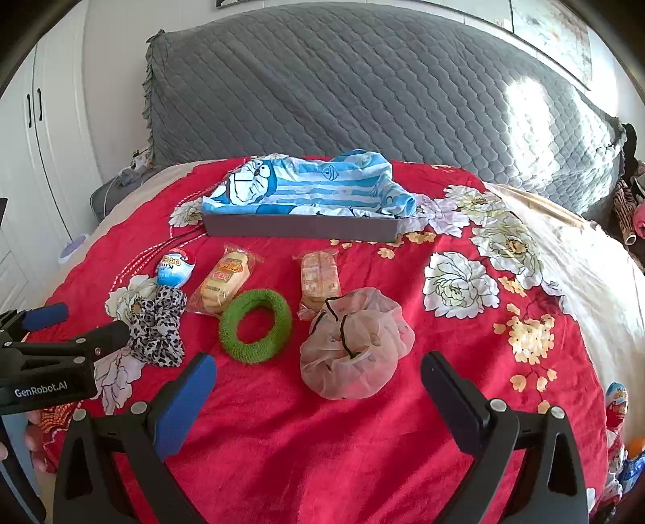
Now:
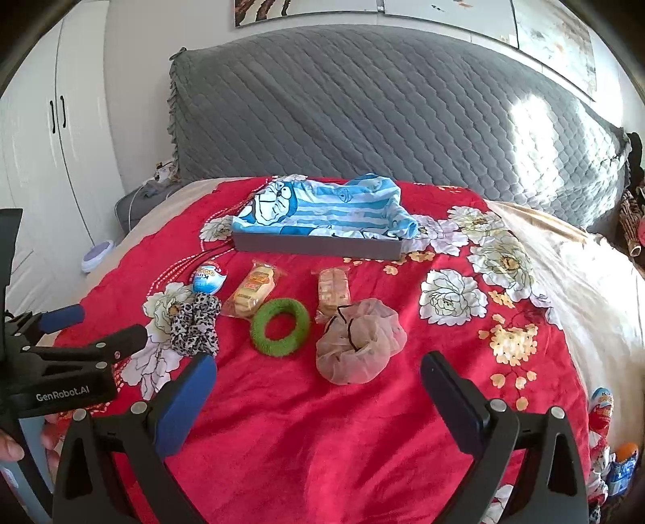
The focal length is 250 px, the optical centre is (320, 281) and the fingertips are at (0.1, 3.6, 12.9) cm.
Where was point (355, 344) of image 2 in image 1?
[350, 349]
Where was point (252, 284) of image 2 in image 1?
[222, 274]
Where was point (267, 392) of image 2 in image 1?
[242, 410]
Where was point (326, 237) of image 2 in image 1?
[310, 215]
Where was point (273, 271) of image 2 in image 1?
[247, 257]
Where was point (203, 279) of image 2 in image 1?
[167, 269]
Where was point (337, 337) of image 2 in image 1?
[327, 340]
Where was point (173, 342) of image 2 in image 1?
[133, 347]
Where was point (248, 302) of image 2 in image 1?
[218, 295]
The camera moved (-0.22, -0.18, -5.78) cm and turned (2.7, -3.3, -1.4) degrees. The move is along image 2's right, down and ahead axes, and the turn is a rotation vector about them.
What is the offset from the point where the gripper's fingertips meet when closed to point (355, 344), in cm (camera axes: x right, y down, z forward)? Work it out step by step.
Same point in image 1: (350, 349)
Lens distortion: small
With the camera's turn undone = (350, 349) rotated by (-2.7, 3.3, 1.4) degrees = (363, 363)
Disparity in y = 363 - 344 = 19 px
Pixels from centre = 363 - 281 = 82 px
Depth = (focal length * move down - pixels from centre * move ahead) / disparity = (250 * (-0.18) - 82 * (-5.78)) / 19 = (-45 - (-473.96)) / 19 = 428.96 / 19 = 22.6 cm
Right of the camera ~ 3.3 cm
Down from the camera ~ 5.9 cm
Offset = (right, down, depth) - fingertips = (3.3, 5.9, 22.6) - (0.1, 3.6, 12.9) = (3.2, 2.3, 9.7) cm
Would closing now pinch that exact spot? no
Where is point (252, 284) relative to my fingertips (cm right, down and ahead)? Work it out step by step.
Same point in image 1: (222, 274)
Lens distortion: too large to triangulate
Depth ~ 31.7 cm
Right of the camera ~ -8.8 cm
Down from the camera ~ 0.5 cm
Offset = (right, down, depth) - fingertips = (-8.8, 0.5, 31.7) - (0.1, 3.6, 12.9) = (-8.9, -3.1, 18.8) cm
Would closing now pinch that exact spot? no
